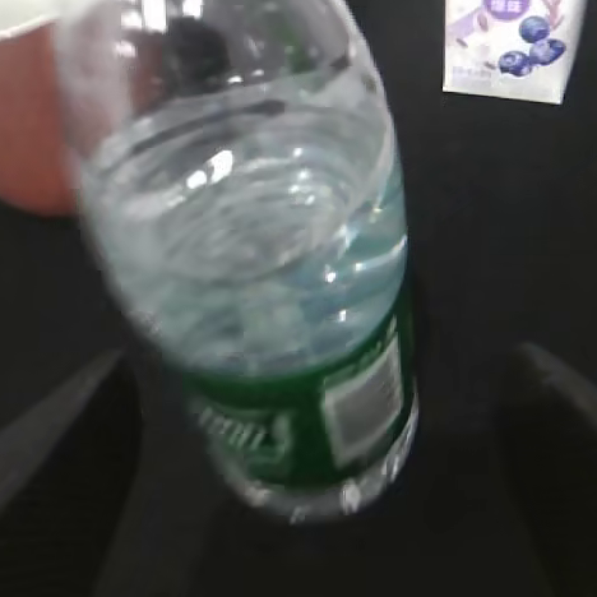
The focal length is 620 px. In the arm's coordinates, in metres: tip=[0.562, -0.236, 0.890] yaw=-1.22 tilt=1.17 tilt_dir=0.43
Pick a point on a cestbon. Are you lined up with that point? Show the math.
Cestbon: pixel (262, 278)
Spot straight below the gripper: (322, 399)
Offset right in the image: about -0.003 m
Offset up in the image: about 0.005 m
Image right, in the arm's axes = (cos(yaw), sin(yaw)) = (cos(-1.22), sin(-1.22)) = (0.344, -0.939)
Image up, in the arm's axes = (-sin(yaw), cos(yaw)) = (0.939, 0.344)
Move = offset right * image right + offset up * image up = -0.003 * (0.344, -0.939) + 0.005 * (0.939, 0.344) = (0.004, 0.005) m
New position = tip + move = (0.562, -0.236) + (0.004, 0.005) = (0.566, -0.231) m
Distance to move = sqrt(0.004^2 + 0.005^2) = 0.006 m
Lined up (within 0.02 m)? 0.006 < 0.02, so yes
